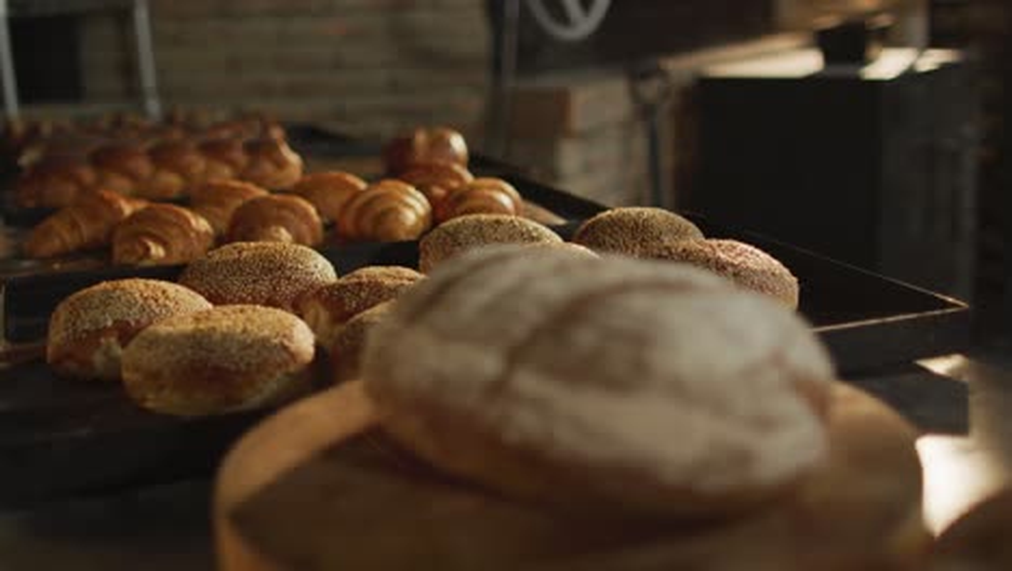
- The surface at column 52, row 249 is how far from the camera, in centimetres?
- 177.5 centimetres
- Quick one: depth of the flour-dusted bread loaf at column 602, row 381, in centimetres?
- 88.3 centimetres
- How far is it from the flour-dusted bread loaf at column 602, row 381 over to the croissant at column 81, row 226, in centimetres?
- 101.2 centimetres
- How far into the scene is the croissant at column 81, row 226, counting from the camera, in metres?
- 1.792 metres
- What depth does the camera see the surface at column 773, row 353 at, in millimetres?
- 895 millimetres
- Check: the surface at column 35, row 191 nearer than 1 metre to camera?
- nope
